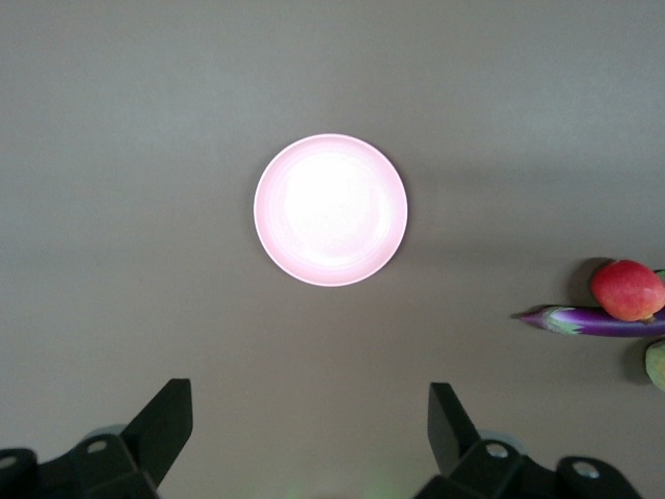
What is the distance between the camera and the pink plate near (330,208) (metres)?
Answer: Around 0.54 metres
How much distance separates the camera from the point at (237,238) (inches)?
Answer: Around 22 inches
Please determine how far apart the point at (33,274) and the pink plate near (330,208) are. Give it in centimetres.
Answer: Around 45 centimetres
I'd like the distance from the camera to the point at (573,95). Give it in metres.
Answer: Around 0.50 metres
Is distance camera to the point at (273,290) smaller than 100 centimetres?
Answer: Yes
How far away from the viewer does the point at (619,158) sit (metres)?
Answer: Around 0.52 metres
